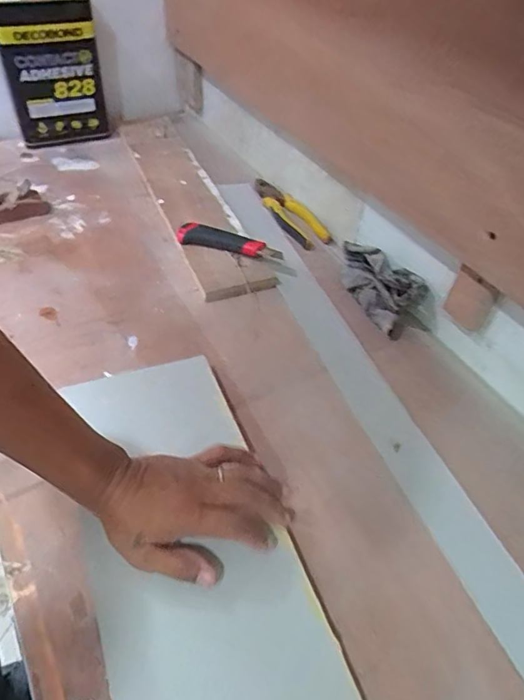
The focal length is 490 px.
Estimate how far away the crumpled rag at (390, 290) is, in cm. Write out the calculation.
Edge pixels: (342, 243), (424, 300)
True size across the view ~ 14.4 cm
Apparent size = sqrt((424 - 342)**2 + (300 - 243)**2) = 100 px
Depth = focal length * true size / apparent size = 490 * 14.4 / 100 = 70.6 cm
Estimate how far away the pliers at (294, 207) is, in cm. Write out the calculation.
Edge pixels: (257, 178), (328, 245)
True size across the view ~ 17.0 cm
Apparent size = sqrt((328 - 257)**2 + (245 - 178)**2) = 98 px
Depth = focal length * true size / apparent size = 490 * 17.0 / 98 = 85.0 cm
